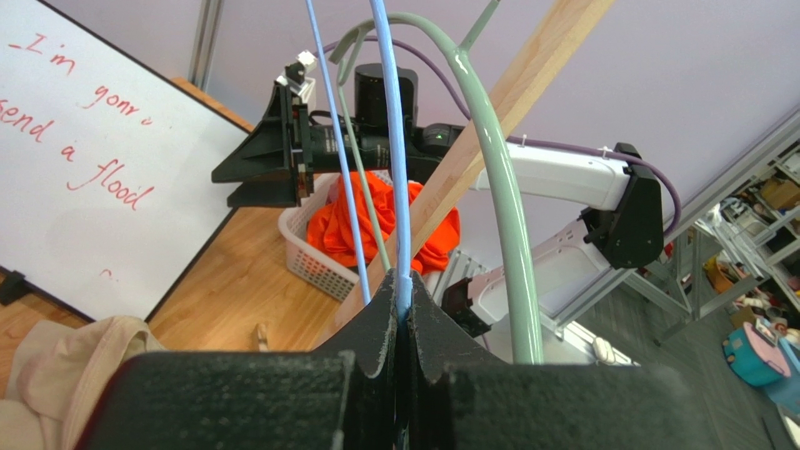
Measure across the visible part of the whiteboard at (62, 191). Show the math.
Actual size: about 29.6 cm
Edge pixels: (14, 270), (141, 65)
Size in the image = sqrt((141 - 14)^2 + (270 - 65)^2) = 241 px
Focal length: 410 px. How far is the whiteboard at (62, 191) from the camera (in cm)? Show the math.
Depth = focal length * actual size / size in the image = 410 * 29.6 / 241 = 50.4 cm
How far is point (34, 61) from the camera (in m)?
0.515
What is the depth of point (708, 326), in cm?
341.0
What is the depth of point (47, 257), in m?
0.465
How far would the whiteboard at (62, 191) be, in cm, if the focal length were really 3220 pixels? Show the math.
Depth = focal length * actual size / size in the image = 3220 * 29.6 / 241 = 395.5 cm
